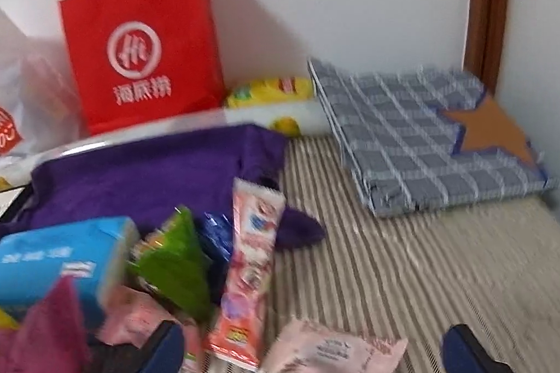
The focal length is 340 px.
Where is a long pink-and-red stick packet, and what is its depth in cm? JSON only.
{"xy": [249, 277], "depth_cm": 20.6}
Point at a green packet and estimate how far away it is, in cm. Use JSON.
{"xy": [175, 266], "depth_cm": 19.7}
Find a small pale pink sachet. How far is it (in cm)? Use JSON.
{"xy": [334, 356], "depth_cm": 17.8}
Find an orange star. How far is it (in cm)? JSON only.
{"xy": [494, 128], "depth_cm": 38.4}
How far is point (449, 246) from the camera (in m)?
0.275
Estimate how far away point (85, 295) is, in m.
0.169
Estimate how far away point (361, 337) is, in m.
0.196
